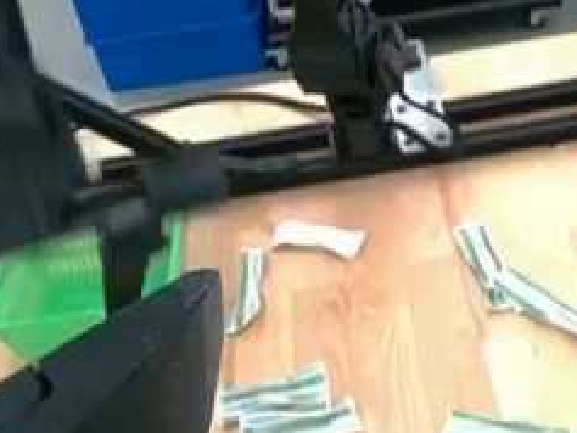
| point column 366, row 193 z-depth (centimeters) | 73.1 |
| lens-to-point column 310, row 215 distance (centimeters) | 72.3 |
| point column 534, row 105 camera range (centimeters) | 75.7 |
